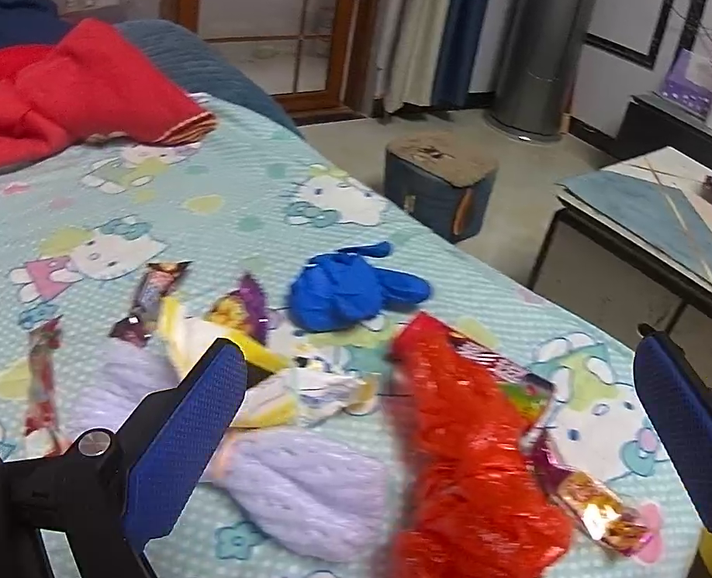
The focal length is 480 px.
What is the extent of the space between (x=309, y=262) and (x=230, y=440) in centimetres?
16.8

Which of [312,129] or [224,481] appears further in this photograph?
[312,129]

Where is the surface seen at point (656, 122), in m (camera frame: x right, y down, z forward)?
(1.192, -0.642, 1.548)

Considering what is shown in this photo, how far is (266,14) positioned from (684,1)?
1926 millimetres

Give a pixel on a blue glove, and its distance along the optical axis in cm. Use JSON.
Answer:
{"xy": [350, 292], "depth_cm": 28.6}

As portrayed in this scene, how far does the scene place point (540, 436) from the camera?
0.216 metres

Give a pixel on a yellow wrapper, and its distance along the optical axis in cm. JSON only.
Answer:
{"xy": [188, 339], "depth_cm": 19.6}

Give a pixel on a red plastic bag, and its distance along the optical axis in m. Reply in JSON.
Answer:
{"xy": [474, 482], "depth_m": 0.171}

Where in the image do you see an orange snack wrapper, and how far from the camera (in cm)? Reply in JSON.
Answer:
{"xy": [590, 497], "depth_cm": 19.4}

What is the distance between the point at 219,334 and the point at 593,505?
0.620 feet

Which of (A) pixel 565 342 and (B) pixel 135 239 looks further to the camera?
(B) pixel 135 239

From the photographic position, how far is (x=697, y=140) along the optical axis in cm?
142.3

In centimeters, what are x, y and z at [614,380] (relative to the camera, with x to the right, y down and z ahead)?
(16.2, 6.5, 27.2)

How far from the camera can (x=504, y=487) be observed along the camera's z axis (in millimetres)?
166

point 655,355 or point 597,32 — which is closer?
point 655,355

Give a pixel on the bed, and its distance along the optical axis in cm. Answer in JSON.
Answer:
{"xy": [47, 203], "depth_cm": 35.0}

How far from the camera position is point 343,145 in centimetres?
185.7

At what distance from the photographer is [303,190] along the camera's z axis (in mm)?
415

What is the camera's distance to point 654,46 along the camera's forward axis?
1751 mm

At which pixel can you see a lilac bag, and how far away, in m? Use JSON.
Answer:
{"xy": [295, 482], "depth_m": 0.183}

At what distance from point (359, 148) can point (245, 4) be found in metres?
0.768

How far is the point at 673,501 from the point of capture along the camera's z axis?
19.9 centimetres

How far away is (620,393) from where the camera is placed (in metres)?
0.263
